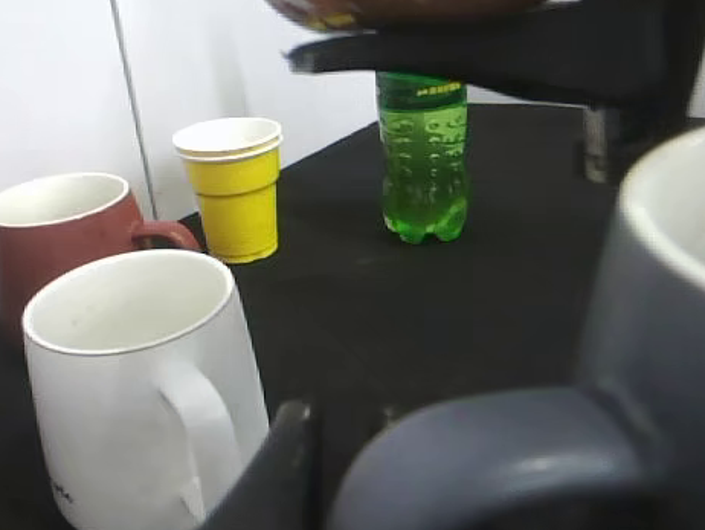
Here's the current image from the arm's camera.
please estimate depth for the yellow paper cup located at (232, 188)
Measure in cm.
The depth is 48.3 cm.
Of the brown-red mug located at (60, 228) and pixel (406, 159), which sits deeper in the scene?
Probably pixel (406, 159).
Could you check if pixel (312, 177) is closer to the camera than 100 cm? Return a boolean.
true
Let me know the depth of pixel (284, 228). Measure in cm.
Its depth is about 54.7 cm.
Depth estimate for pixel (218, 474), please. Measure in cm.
It's about 23.9 cm away.
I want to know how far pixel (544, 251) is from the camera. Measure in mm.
The camera is 481 mm from pixel (544, 251).
